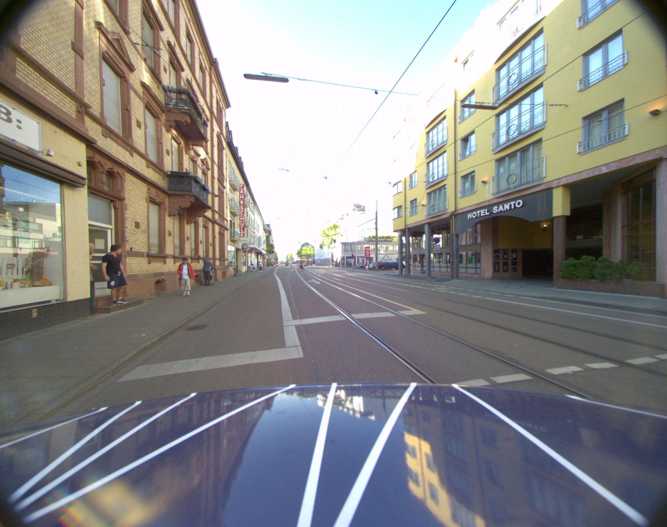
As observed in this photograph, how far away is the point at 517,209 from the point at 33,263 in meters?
18.8

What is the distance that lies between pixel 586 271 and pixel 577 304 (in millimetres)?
3170

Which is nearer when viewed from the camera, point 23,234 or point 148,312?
point 23,234

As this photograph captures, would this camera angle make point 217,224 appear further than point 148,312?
Yes

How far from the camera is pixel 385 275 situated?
2768cm

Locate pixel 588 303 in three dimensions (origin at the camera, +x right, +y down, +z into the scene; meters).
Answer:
(9.12, 1.34, 8.41)

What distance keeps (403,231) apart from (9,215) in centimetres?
2613

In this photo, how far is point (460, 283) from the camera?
16.3 m

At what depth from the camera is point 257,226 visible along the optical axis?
50.1 m

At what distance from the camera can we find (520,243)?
18.5 meters

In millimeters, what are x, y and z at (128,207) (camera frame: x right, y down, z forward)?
(-7056, -1995, 8024)

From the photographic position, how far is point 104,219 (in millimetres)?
7176

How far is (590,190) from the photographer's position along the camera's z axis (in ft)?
39.0

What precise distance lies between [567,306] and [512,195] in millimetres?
7311

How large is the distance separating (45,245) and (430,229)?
1042 inches

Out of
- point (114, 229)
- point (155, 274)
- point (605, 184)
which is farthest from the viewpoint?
point (605, 184)

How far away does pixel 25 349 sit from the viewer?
4209 mm

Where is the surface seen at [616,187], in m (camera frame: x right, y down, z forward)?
(12.87, -3.61, 10.70)

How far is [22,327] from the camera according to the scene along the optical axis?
4.49 m

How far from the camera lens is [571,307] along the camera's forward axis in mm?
8402

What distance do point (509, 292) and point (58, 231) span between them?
16371 millimetres

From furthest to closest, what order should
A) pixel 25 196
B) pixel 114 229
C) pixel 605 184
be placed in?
pixel 605 184
pixel 114 229
pixel 25 196

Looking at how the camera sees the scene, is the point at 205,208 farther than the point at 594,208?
No
